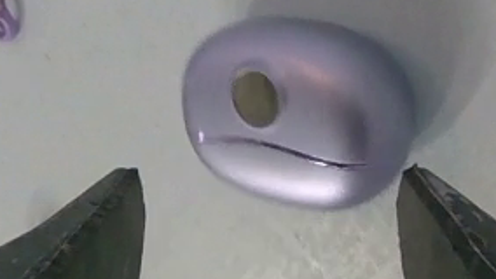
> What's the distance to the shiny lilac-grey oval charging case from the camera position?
17.2 cm
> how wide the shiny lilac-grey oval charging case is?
5.9 cm
